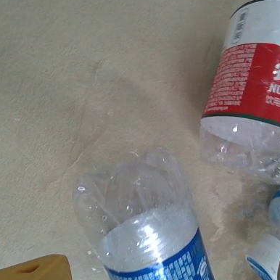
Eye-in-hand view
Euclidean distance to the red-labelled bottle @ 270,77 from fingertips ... 10.0 cm
